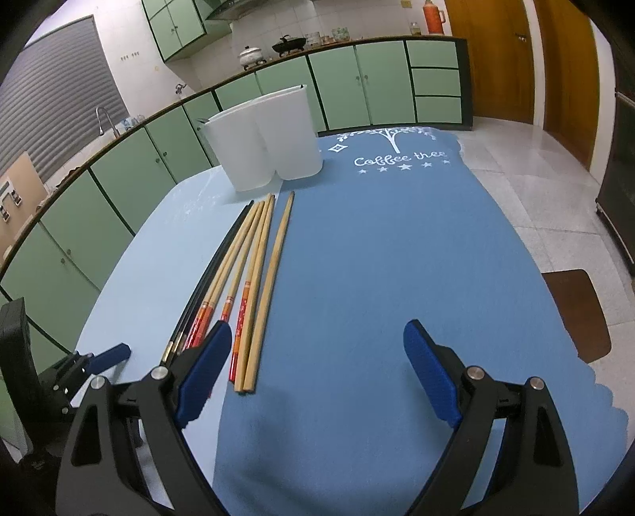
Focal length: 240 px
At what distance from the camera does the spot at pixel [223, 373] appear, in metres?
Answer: 0.157 m.
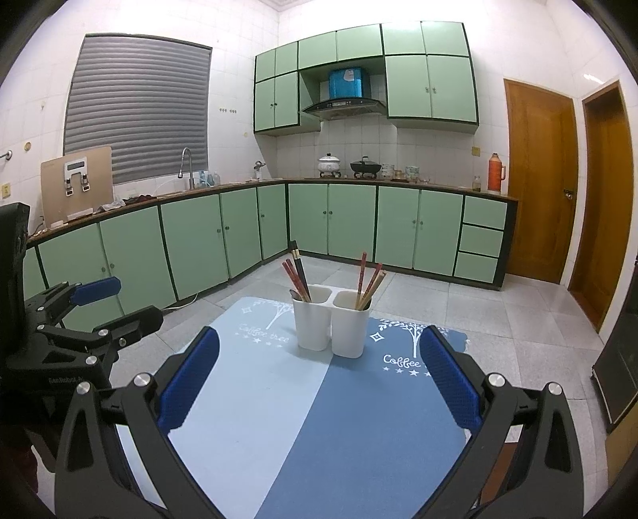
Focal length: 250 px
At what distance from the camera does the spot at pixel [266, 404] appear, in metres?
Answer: 0.360 m.
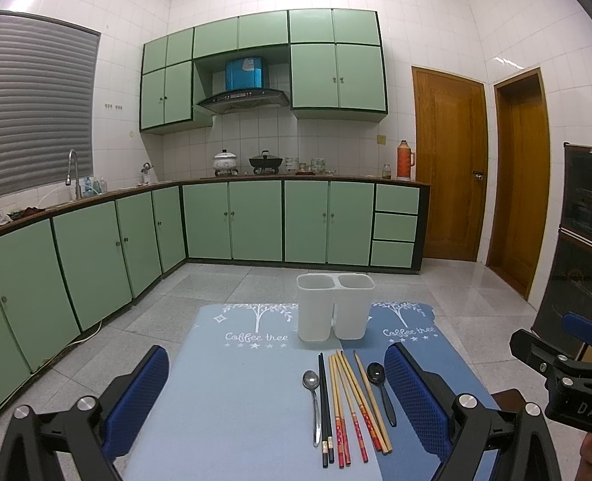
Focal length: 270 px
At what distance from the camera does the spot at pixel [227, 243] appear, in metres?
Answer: 2.336 m.
